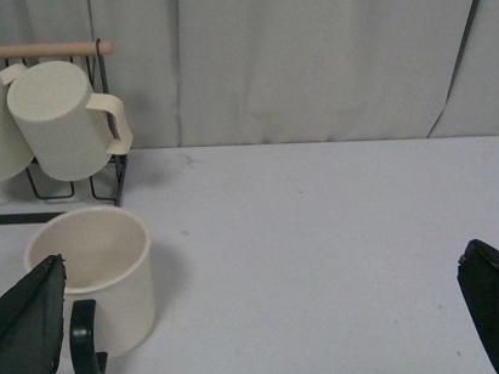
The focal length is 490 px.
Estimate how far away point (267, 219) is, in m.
0.520
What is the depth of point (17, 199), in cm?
54.6
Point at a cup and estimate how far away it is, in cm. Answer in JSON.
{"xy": [101, 241], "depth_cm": 40.8}
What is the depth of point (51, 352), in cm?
9.1
